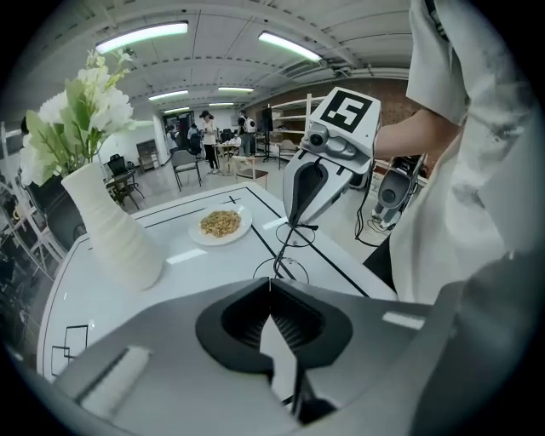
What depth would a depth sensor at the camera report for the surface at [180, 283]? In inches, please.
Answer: 7.1 inches
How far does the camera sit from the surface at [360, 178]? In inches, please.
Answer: 6.3 inches
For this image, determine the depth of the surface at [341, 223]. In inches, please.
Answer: 68.8 inches
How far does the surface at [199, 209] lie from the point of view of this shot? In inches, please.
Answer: 14.1 inches
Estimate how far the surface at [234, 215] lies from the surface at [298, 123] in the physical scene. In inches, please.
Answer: 192.2 inches
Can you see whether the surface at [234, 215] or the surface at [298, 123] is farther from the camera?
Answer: the surface at [298, 123]
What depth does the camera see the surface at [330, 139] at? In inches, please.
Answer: 5.7 inches
